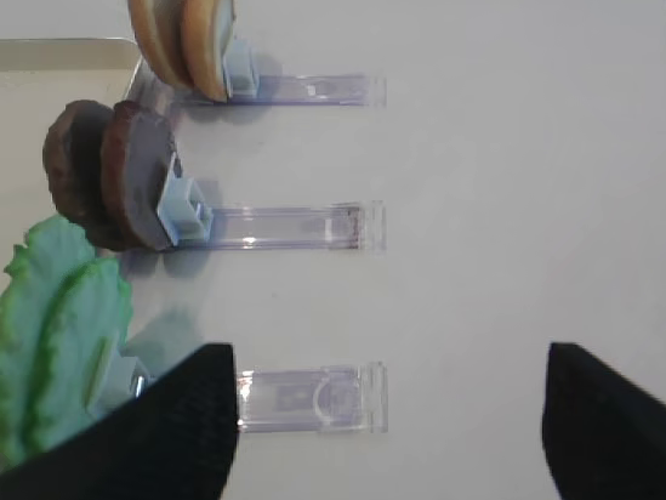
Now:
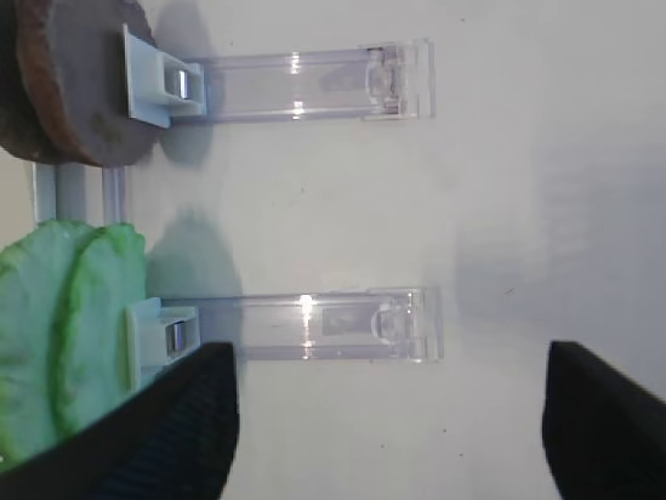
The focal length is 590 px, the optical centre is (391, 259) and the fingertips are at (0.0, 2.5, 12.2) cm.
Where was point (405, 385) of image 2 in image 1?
[349, 457]
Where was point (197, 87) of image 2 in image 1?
[206, 220]
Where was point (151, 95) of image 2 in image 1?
[176, 203]
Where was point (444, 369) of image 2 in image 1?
[389, 441]
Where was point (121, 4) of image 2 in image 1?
[170, 152]
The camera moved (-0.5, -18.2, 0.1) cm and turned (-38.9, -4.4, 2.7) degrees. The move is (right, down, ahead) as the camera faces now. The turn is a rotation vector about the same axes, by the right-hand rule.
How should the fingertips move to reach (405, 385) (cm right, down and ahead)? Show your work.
Same point in image 1: (349, 457)
Lens distortion: small
With the camera's turn undone = (349, 457) rotated by (38.9, 4.4, -2.7) degrees = (396, 41)
Parallax in y = 41 - 385 = -344 px
Pixels from centre = 41 - 259 = -218 px
Depth = (focal length * move down - pixels from centre * move ahead) / parallax = (590 * (-18.2) - (-218) * 0.1) / (-344) = (-10738 - (-21.8)) / (-344) = -10716.2 / (-344) = 31.2 cm
Right of the camera = (x - centre x) * depth / focal length = (405 - 391) * 31.2 / 590 = 0.7 cm
Down from the camera = (y - centre y) * depth / focal length = (385 - 259) * 31.2 / 590 = 6.7 cm
Offset = (right, down, depth) - fingertips = (0.7, 6.7, 31.2) - (0.0, 2.5, 12.2) = (0.7, 4.2, 19.0) cm
Between the fingers? no
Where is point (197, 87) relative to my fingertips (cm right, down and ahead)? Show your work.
Same point in image 1: (206, 220)
Lens distortion: small
With the camera's turn undone = (206, 220) rotated by (38.9, 4.4, -2.7) degrees = (188, -264)
Parallax in y = -264 - 87 = -351 px
Pixels from centre = -264 - 259 = -523 px
Depth = (focal length * move down - pixels from centre * move ahead) / parallax = (590 * (-18.2) - (-523) * 0.1) / (-351) = (-10738 - (-52.3)) / (-351) = -10685.7 / (-351) = 30.4 cm
Right of the camera = (x - centre x) * depth / focal length = (197 - 391) * 30.4 / 590 = -10.0 cm
Down from the camera = (y - centre y) * depth / focal length = (87 - 259) * 30.4 / 590 = -8.9 cm
Offset = (right, down, depth) - fingertips = (-10.0, -8.9, 30.4) - (0.0, 2.5, 12.2) = (-10.0, -11.4, 18.2) cm
Between the fingers? no
